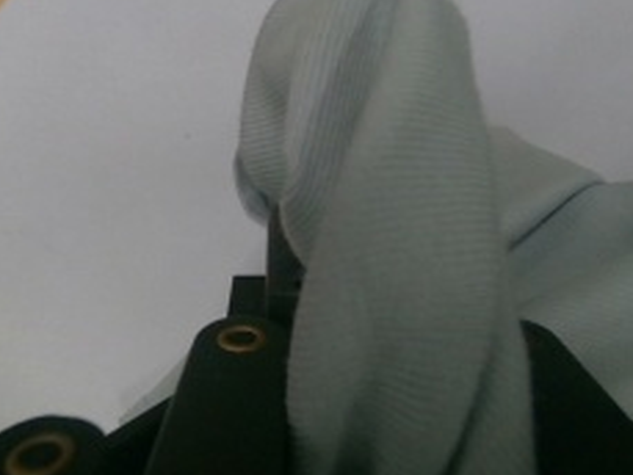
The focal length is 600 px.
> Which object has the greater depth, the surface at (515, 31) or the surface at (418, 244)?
surface at (515, 31)
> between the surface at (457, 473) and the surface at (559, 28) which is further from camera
surface at (559, 28)
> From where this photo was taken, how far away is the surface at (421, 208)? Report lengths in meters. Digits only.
0.07
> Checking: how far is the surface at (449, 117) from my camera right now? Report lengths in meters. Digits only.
0.07
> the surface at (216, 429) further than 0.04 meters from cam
yes
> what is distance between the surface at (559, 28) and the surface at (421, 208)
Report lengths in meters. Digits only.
0.31
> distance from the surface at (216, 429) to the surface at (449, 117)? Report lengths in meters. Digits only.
0.04
